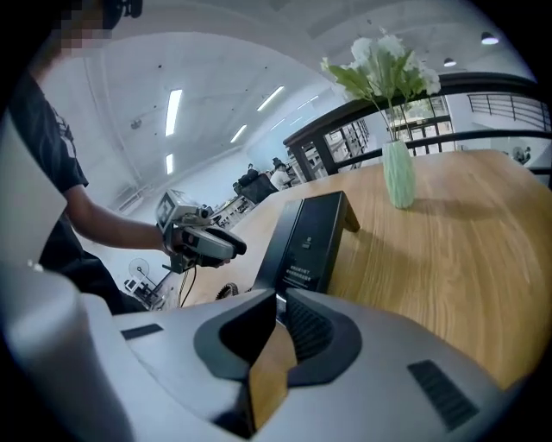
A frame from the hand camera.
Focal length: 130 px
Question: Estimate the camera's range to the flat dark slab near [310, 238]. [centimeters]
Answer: 17.3 centimeters

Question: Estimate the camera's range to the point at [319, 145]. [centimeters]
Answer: 57.6 centimeters

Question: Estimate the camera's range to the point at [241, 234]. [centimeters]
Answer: 57.6 centimeters

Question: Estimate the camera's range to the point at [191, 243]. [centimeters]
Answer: 19.3 centimeters

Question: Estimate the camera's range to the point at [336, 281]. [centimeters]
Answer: 17.4 centimeters

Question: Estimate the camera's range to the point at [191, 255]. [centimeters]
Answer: 23.1 centimeters

